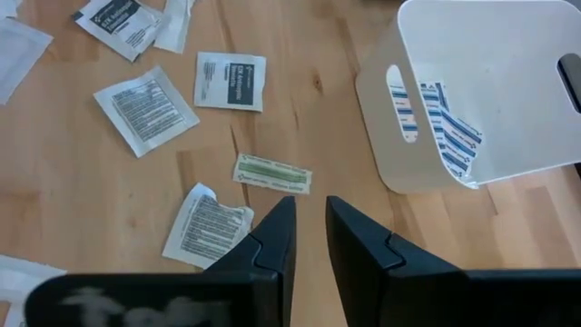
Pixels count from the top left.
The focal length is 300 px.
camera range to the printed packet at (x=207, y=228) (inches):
8.2
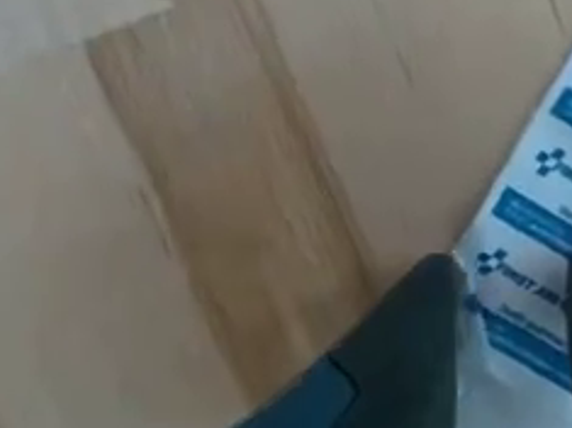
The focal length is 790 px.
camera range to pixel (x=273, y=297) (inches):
4.3
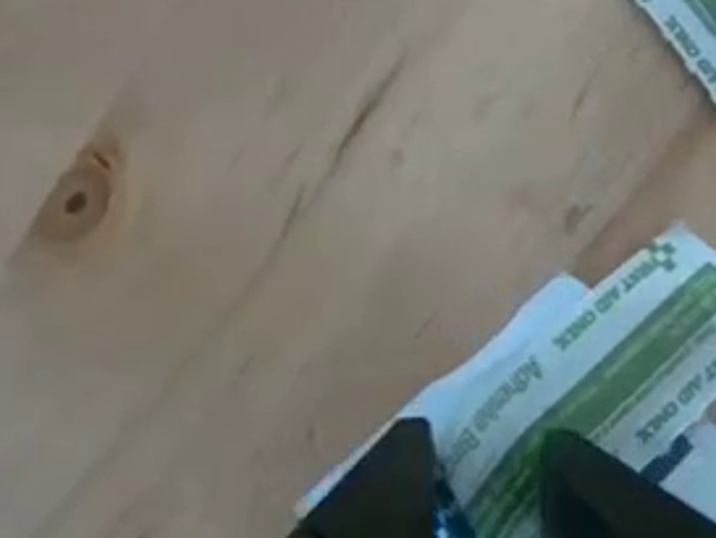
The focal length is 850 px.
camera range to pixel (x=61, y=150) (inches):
4.8
